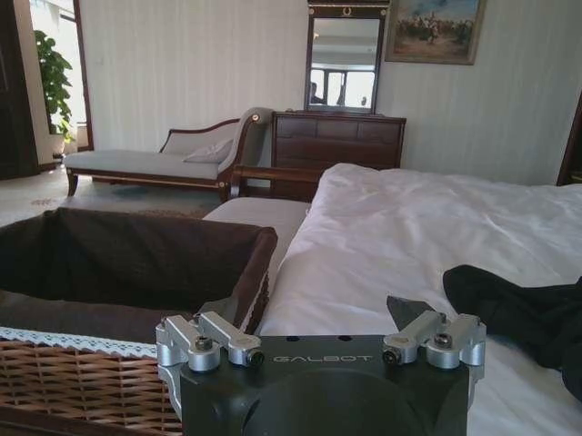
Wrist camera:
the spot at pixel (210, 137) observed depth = 3.33 meters.
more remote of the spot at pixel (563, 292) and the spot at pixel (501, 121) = The spot at pixel (501, 121).
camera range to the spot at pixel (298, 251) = 0.61 meters.
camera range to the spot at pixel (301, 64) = 3.24 meters.
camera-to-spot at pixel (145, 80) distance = 3.43 meters.
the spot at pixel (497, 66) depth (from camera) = 3.06 meters.
